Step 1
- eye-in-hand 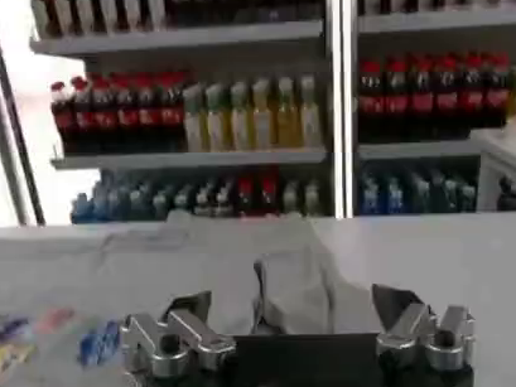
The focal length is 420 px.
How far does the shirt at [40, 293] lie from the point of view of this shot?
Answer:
1.4 feet
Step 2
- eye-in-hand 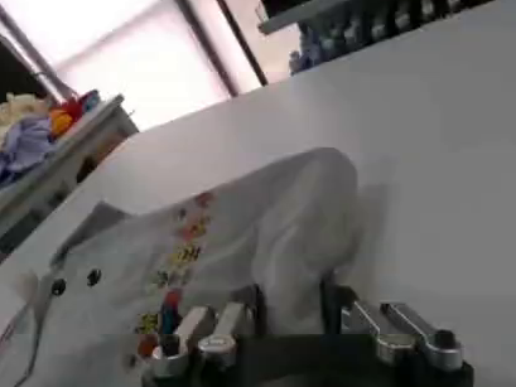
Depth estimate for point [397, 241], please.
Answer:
0.8 feet
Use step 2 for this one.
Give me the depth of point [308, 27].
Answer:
5.1 feet
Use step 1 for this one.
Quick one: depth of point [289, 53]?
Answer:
5.1 feet
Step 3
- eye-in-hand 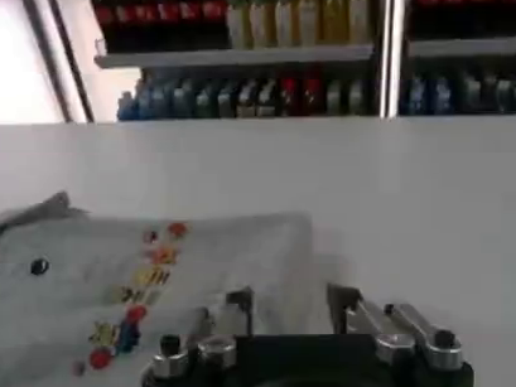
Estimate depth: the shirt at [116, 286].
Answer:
1.0 feet
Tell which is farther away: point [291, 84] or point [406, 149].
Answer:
Point [291, 84]
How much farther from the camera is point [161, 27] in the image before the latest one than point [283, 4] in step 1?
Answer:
3.4 feet
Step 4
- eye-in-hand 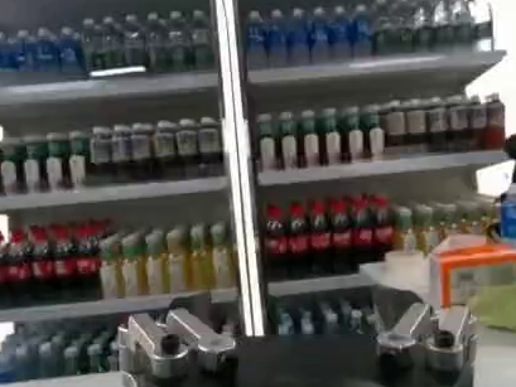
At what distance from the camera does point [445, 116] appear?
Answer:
4.5 feet
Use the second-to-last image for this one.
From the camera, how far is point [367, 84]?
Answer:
4.4 feet
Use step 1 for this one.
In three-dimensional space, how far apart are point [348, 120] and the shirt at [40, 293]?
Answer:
2.9 feet
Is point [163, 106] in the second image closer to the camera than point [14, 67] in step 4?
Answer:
Nope
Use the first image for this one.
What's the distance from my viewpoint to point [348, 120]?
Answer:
3.7 feet
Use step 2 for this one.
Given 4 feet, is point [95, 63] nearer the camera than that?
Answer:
Nope
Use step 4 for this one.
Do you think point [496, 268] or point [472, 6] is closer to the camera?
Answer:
Point [496, 268]
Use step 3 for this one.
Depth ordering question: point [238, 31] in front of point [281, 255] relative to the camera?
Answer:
Nope
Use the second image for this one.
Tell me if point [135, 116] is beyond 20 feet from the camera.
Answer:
Nope
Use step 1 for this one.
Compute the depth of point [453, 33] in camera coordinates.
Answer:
4.6 feet
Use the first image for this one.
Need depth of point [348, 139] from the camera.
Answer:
3.7 feet
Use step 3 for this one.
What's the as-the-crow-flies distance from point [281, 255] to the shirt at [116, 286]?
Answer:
0.4 feet
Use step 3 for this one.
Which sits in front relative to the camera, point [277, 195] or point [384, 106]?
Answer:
Point [277, 195]
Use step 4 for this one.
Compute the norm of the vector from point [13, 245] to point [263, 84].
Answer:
3.2 feet
